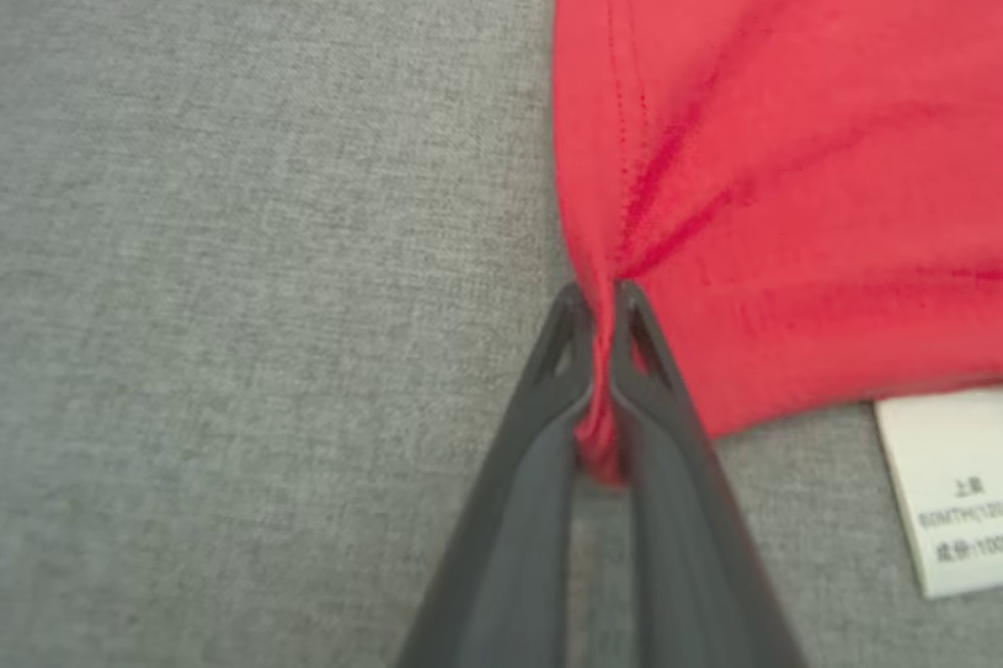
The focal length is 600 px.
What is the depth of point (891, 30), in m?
0.155
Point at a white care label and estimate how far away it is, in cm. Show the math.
Position in the image: (972, 512)
Edges: (946, 394), (995, 586)
Size in the image = sqrt((995 - 946)**2 + (586 - 394)**2) = 198 px
True size ~ 3.2 cm
Depth = focal length * true size / size in the image = 600 * 3.2 / 198 = 9.7 cm
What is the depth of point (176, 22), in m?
0.131
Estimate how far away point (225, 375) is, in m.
0.096
